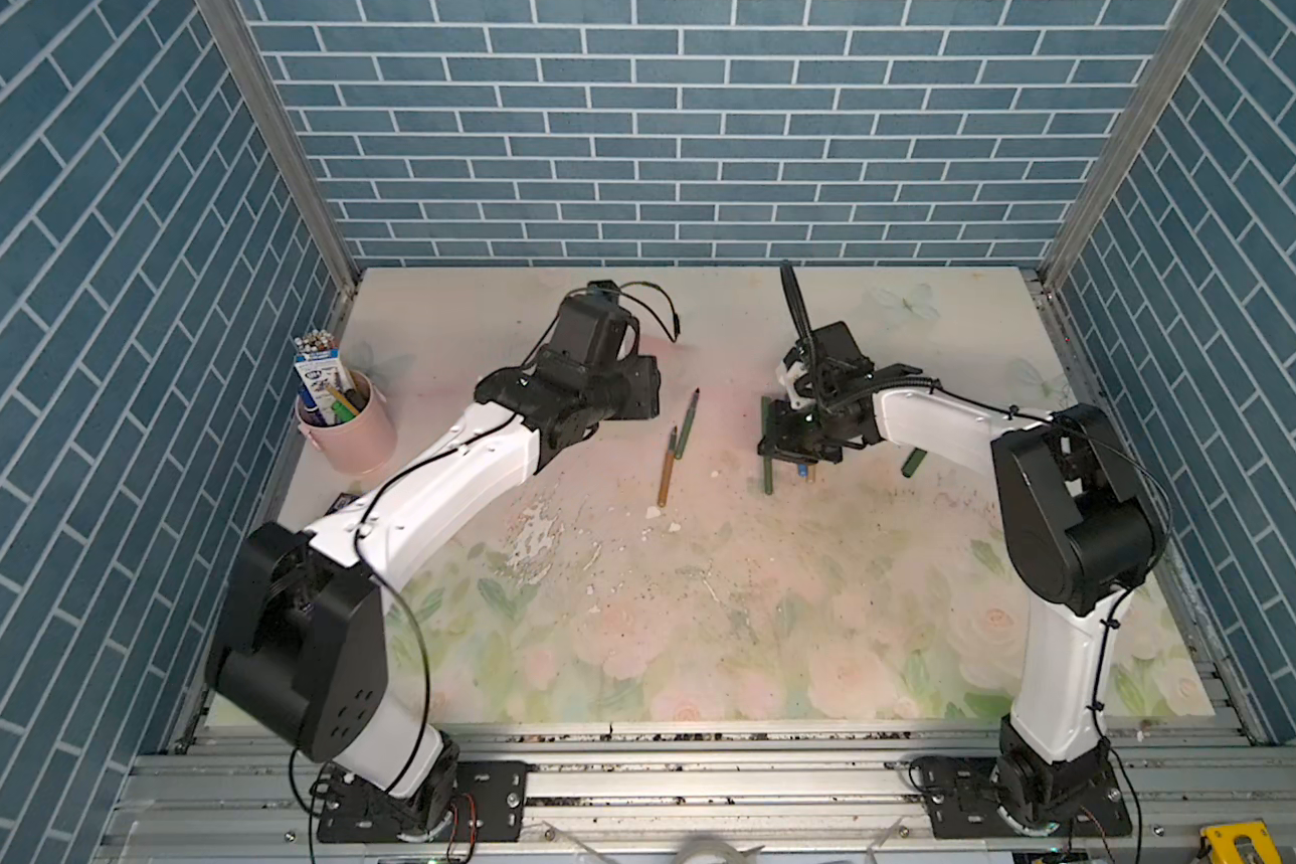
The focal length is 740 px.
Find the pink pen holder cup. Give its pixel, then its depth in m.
(361, 444), 0.951 m
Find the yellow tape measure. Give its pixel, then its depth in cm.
(1247, 854), 70.6 cm
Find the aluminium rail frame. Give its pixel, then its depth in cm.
(633, 826), 74.4 cm
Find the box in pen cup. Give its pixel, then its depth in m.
(325, 380), 0.891 m
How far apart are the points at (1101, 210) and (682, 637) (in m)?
0.899
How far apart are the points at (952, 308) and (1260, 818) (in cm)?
72.9
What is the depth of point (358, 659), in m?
0.442
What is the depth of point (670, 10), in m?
0.923
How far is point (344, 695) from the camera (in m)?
0.445
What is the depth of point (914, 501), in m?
0.982
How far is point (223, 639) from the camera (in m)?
0.454
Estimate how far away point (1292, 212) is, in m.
0.793
